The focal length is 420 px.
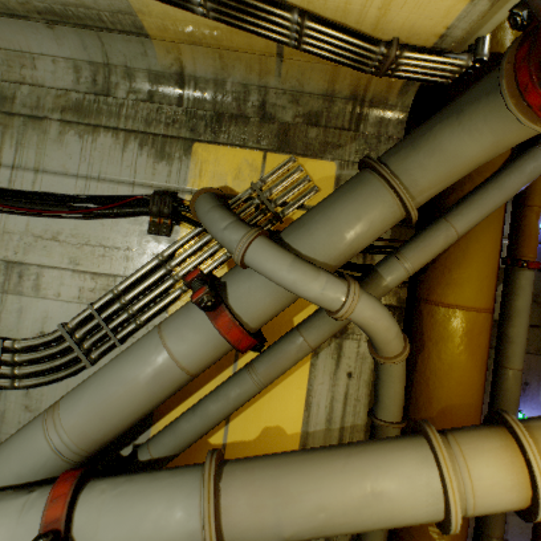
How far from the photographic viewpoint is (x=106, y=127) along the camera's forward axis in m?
3.71

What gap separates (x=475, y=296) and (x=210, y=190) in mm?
2392

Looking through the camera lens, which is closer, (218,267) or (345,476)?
(345,476)

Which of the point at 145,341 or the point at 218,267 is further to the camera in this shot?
the point at 218,267

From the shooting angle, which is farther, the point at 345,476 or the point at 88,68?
the point at 88,68

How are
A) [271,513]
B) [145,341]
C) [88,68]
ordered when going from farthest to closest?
[88,68]
[145,341]
[271,513]

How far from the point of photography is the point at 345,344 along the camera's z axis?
12.7 ft

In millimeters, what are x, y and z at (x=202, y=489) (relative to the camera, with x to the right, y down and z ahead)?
(-414, 1324, 2800)

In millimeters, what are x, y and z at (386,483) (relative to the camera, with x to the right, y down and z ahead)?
(709, 1270, 2727)

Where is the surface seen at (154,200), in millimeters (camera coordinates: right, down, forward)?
(-998, -618, 3649)

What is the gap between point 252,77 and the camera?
3.52 metres

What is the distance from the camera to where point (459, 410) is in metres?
3.65

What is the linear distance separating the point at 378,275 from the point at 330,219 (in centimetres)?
70

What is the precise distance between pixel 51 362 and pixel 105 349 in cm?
48

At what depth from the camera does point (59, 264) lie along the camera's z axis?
3.82m

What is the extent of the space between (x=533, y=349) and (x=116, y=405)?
12.9 feet

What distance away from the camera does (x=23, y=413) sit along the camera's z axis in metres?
3.93

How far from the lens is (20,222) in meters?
3.79

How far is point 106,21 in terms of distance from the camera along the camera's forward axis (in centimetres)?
307

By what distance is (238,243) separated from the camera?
2936 mm

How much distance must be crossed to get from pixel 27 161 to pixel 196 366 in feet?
7.84

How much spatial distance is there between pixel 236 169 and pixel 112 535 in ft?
8.96

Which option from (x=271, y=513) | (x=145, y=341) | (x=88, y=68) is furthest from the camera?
(x=88, y=68)
